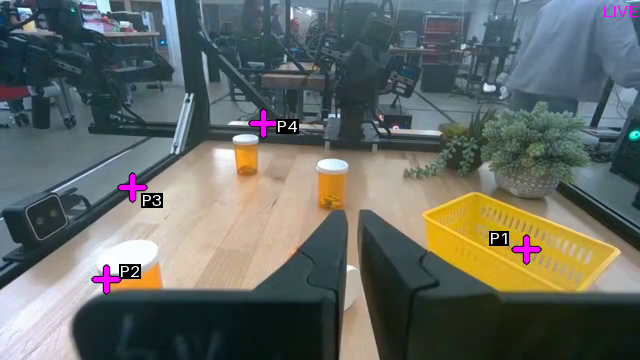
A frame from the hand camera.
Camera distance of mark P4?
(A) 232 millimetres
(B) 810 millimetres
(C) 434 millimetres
B
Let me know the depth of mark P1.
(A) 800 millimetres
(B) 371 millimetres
B
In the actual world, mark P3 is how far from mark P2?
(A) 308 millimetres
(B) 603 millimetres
A
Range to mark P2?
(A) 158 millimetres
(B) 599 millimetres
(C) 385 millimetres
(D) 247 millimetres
D
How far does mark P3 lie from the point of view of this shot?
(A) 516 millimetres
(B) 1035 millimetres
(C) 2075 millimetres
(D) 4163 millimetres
A
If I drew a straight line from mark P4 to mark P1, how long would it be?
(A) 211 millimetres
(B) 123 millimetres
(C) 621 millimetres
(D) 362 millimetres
C
